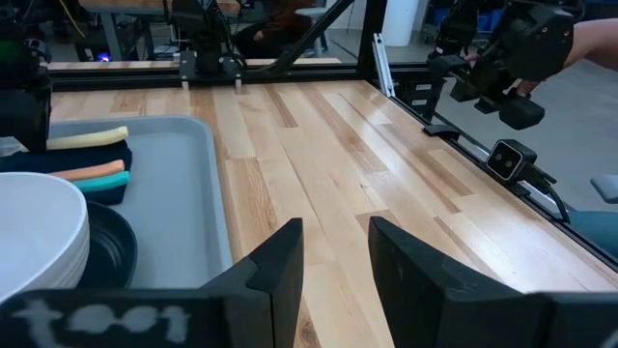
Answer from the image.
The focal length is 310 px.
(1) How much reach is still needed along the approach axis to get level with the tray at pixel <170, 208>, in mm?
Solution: Roughly 220 millimeters
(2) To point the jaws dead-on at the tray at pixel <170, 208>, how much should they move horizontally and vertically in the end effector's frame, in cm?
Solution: Left by 16.9 centimeters, down by 9.7 centimeters
